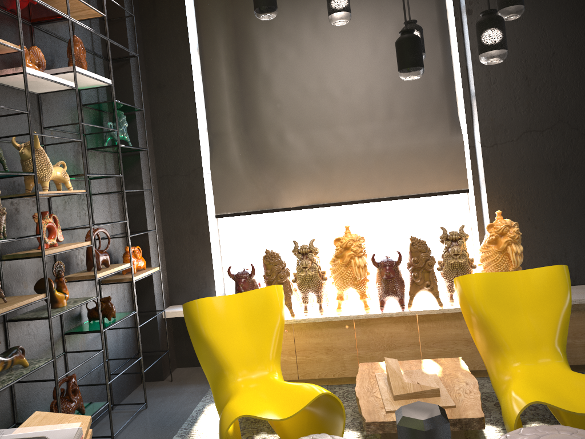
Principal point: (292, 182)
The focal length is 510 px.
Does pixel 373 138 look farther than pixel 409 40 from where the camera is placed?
Yes

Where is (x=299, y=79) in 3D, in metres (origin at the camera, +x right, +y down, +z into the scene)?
(0.06, -0.90, 4.37)

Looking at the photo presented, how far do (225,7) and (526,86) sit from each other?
2591 millimetres

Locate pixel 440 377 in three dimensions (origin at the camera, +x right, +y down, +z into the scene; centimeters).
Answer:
(86, 113, 294)

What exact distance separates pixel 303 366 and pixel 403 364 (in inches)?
33.7

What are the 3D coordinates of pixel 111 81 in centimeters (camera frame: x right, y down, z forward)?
(-134, -75, 373)

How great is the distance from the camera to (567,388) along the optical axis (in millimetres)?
2499

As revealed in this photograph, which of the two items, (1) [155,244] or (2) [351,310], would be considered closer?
(2) [351,310]

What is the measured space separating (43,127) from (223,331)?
1.75 m

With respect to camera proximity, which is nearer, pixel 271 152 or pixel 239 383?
pixel 239 383

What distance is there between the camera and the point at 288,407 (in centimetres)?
262

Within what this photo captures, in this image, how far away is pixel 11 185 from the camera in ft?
9.64

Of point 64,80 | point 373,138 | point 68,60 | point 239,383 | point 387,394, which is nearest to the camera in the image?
point 387,394

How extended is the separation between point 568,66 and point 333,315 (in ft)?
8.53

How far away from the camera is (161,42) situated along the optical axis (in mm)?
4543

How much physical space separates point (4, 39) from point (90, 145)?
1025 millimetres

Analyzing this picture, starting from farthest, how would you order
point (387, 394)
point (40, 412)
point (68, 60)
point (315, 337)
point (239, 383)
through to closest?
point (315, 337) > point (68, 60) > point (239, 383) > point (387, 394) > point (40, 412)

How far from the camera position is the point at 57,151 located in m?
3.43

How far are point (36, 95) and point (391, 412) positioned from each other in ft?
9.35

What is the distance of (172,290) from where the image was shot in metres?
4.54

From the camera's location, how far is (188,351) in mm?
4520

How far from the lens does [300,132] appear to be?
4.36 metres

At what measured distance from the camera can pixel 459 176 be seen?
13.7 ft
